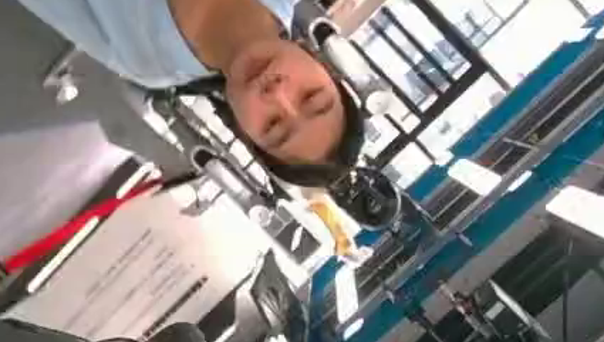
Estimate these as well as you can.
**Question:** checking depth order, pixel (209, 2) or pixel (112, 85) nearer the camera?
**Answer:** Pixel (209, 2), I think.

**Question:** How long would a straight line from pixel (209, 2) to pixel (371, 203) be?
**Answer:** They're about 4.8 ft apart.

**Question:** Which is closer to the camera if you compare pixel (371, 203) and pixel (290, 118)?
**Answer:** I'd say pixel (290, 118).

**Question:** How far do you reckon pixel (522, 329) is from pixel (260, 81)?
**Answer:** Approximately 5.4 ft.

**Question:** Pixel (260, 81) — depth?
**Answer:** Maybe 2.8 ft.

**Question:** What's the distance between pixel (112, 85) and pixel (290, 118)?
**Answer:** Best guess: 10.1 ft.

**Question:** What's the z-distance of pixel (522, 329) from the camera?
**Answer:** Roughly 6.9 ft from the viewpoint.

